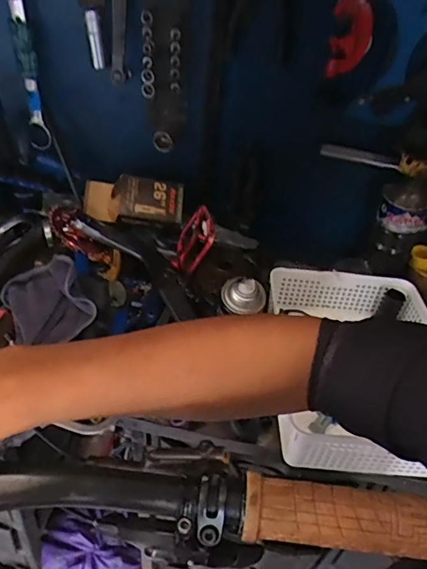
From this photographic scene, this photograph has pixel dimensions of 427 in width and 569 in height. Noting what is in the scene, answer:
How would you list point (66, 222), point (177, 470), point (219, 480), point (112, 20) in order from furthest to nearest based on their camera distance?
point (66, 222) > point (112, 20) > point (177, 470) > point (219, 480)

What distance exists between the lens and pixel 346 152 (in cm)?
78.1

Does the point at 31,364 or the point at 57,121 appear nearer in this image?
the point at 31,364

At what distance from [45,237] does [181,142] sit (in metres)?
0.285

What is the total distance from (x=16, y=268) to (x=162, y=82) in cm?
41.1

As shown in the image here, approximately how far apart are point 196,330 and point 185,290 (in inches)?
17.19

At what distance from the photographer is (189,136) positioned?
82.6 cm

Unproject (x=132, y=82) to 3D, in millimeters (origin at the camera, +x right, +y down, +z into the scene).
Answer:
(-128, -317, 758)

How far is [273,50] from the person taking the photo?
0.711 m

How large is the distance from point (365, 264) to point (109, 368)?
0.649 metres

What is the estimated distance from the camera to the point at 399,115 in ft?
2.336

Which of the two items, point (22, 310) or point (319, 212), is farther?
point (319, 212)

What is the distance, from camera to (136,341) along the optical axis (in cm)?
32.2

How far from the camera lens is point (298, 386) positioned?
1.146 ft

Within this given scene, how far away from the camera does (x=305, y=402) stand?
0.369 meters

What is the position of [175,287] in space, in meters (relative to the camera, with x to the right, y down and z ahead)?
(-0.062, 0.005, 0.773)

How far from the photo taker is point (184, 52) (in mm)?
717

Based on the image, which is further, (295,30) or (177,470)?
(295,30)

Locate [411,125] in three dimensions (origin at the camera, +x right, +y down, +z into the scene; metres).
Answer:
(0.289, -0.232, 0.713)

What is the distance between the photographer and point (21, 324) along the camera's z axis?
0.644 meters

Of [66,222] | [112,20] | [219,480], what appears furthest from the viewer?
[66,222]

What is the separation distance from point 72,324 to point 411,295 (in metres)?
0.546

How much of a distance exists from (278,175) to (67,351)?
2.033 ft
